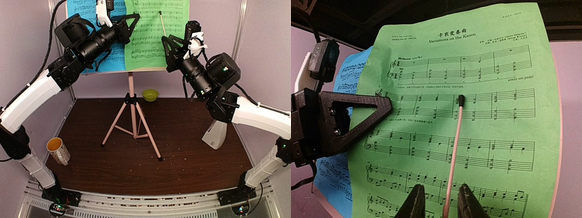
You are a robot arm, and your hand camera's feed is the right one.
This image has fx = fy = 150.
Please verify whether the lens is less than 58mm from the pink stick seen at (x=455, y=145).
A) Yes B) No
B)
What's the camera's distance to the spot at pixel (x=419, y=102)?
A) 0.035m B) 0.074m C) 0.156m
C)
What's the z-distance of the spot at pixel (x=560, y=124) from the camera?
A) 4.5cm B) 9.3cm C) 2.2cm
B)
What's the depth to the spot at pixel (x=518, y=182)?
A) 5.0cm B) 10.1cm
B)
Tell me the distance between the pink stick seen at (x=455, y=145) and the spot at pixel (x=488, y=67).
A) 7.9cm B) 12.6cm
A)
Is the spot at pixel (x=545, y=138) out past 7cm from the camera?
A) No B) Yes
B)
